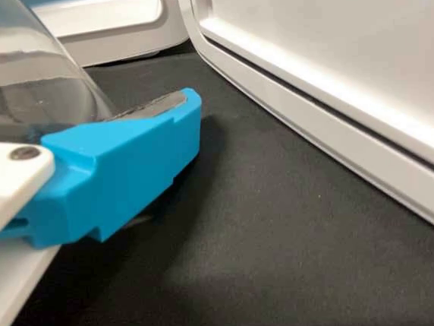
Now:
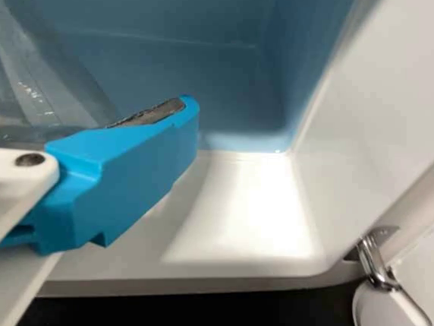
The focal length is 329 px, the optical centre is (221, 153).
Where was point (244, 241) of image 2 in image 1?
[117, 16]
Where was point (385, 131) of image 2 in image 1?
out of view
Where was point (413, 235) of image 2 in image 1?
out of view
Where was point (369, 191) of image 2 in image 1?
out of view
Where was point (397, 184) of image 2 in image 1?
out of view
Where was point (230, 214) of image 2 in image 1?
[112, 11]
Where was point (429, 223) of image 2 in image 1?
out of view
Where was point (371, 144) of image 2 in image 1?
out of view
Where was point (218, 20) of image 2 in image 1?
out of view
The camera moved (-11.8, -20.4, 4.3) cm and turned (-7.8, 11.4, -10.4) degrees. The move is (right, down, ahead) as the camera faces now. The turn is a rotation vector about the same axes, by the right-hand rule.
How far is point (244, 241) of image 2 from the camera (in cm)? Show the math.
Same point in image 1: (117, 16)
Lens distortion: small
With the camera's turn undone = (117, 16) rotated by (7.8, -11.4, 10.4) degrees = (64, -81)
Shift in y = -81 - 241 = -322 px
Pixels from centre = -81 - 153 = -234 px
Depth = (focal length * move down - pixels from centre * move ahead) / shift = (329 * (-20.4) - (-234) * 4.3) / (-322) = (-6711.6 - (-1006.2)) / (-322) = -5705.4 / (-322) = 17.7 cm
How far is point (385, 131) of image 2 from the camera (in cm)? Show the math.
Same point in image 1: out of view, so can't triangulate
Estimated depth ~ 12.8 cm
